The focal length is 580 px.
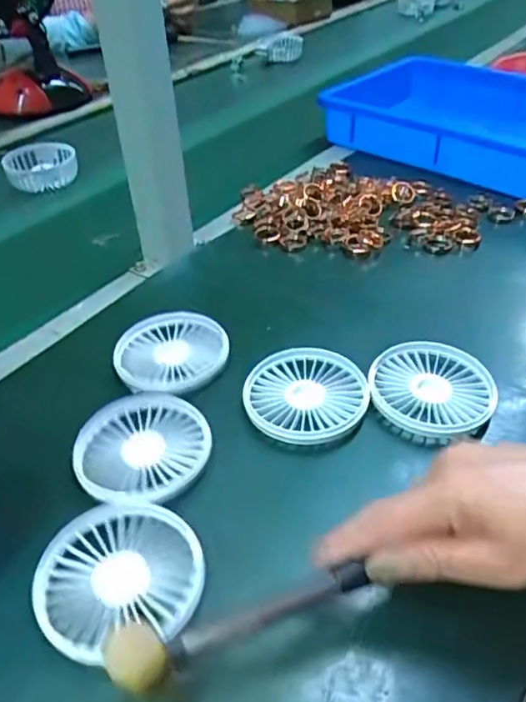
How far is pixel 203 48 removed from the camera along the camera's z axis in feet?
3.722

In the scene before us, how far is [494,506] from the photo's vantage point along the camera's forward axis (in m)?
0.258

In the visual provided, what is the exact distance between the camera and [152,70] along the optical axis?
453 mm

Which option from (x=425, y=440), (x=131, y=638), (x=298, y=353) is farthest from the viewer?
(x=298, y=353)

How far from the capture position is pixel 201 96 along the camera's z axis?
1013 mm

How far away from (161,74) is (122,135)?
6.4 centimetres

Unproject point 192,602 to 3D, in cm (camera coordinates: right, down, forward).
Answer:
(-3.8, 13.4, 31.1)

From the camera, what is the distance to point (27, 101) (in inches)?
33.83

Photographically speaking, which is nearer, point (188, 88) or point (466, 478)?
point (466, 478)

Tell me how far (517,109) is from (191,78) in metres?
0.522

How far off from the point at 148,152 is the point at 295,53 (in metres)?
0.626

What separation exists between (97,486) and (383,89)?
75.4cm

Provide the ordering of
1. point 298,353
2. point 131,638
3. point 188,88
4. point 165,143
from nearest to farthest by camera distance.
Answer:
point 131,638, point 298,353, point 165,143, point 188,88

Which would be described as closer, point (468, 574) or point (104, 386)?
point (468, 574)

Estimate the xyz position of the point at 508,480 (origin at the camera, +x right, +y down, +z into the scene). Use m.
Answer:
(0.111, 0.059, 0.263)

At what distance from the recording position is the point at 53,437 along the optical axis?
455mm

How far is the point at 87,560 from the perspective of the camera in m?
0.331

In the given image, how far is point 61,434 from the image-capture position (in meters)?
0.460

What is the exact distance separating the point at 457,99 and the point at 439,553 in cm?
75.9

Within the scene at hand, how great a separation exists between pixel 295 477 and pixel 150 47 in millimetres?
336

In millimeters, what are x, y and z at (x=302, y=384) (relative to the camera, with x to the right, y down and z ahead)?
(29, 25, 424)

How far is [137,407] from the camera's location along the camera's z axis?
41.7cm

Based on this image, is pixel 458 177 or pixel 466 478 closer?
pixel 466 478
